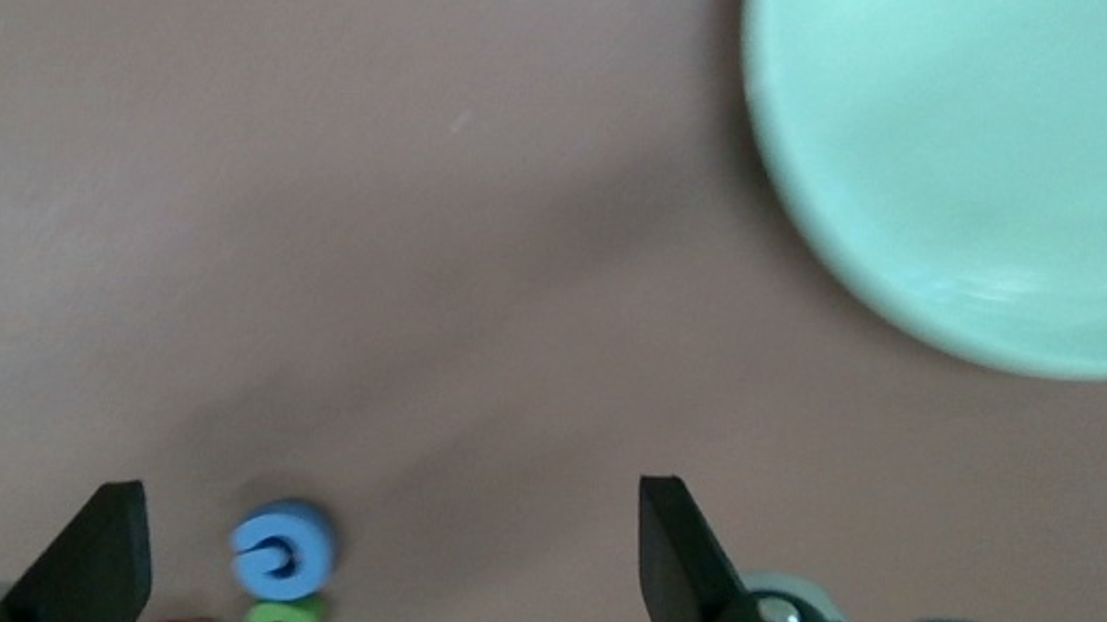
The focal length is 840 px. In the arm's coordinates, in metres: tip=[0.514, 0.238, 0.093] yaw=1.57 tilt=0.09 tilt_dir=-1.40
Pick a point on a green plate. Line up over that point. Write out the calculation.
Green plate: pixel (940, 16)
Going straight down, the gripper lands at: (440, 336)
Error right in the image ≈ 0.147 m
Error up in the image ≈ 0.098 m
Image right, in the arm's axes = (cos(yaw), sin(yaw)) = (cos(1.57), sin(1.57)) = (0.001, 1.000)
Image up, in the arm's axes = (-sin(yaw), cos(yaw)) = (-1.000, 0.001)
Move = error right × image right + error up × image up = 0.147 × (0.001, 1.000) + 0.098 × (-1.000, 0.001) = (-0.098, 0.147) m
Goal = tip + move = (0.514, 0.238) + (-0.098, 0.147) = (0.416, 0.385) m
Distance to move = √((-0.098)² + 0.147²) = 0.177 m
Lined up before the move (within 0.02 m)? 0.177 ≥ 0.02, so no
